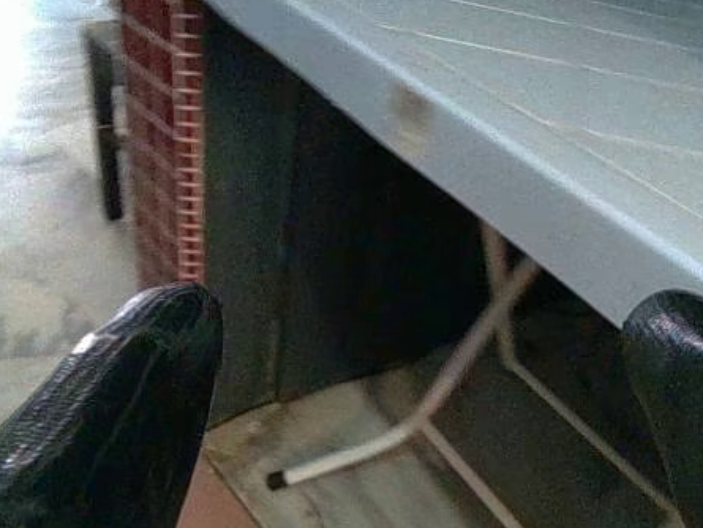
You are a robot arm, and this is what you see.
- How far apart, point to point, are the surface at (161,18) and the surface at (430,410)?
- Approx. 0.574 meters
- depth from camera for the surface at (430,410)
- Approx. 0.867 meters
- Less than 0.2 meters from the camera: is that where the surface at (545,113) is? Reply YES or NO.
- NO
- Which has the lower depth value, the surface at (689,383) or the surface at (438,0)?
- The surface at (689,383)
